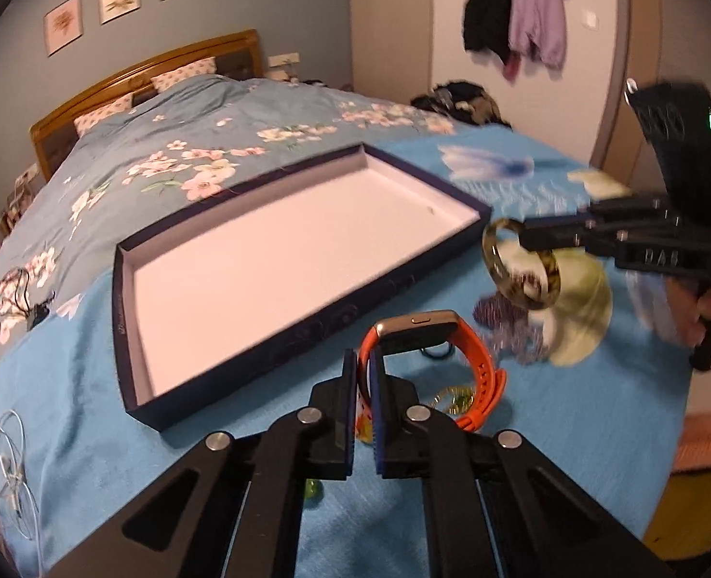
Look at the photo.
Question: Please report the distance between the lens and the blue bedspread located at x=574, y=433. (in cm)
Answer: 12.6 centimeters, roughly.

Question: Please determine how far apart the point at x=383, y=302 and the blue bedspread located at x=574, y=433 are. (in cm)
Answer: Approximately 15.5 centimeters.

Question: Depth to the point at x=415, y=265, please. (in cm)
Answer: That's 19.4 centimeters.

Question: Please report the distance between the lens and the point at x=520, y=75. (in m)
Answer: 1.117 meters or so.

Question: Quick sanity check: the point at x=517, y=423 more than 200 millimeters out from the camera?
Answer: No.

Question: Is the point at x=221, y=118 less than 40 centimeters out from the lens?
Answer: No.

